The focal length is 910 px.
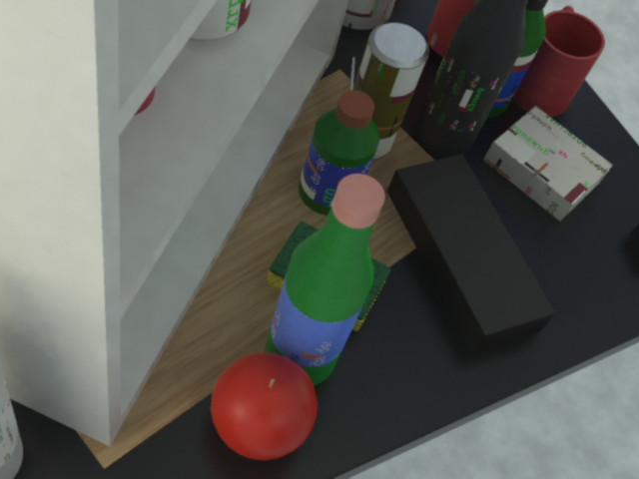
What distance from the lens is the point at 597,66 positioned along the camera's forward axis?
7.073 ft

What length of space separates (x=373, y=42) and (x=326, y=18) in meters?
0.125

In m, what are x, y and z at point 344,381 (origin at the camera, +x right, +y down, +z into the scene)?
(0.021, 0.117, 0.744)

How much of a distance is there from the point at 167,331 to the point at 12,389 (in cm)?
12.5

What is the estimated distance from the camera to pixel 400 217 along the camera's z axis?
84.1 cm

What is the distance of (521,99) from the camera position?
0.942 meters

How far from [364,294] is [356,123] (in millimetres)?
174

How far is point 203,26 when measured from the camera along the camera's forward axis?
0.637m

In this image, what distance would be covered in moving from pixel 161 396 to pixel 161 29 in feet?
1.222

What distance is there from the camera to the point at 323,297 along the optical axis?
2.017 ft

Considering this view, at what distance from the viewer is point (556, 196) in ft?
2.819

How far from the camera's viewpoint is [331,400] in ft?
2.405

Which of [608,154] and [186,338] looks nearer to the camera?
[186,338]

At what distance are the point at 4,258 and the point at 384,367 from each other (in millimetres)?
361

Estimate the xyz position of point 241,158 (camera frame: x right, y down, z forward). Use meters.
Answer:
(-0.072, -0.074, 0.826)

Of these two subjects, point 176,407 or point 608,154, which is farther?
point 608,154

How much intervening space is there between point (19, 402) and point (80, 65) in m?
0.417

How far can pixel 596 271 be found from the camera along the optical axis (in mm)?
851

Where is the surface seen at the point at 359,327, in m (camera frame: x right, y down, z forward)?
(0.034, 0.075, 0.774)

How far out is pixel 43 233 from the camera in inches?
17.89
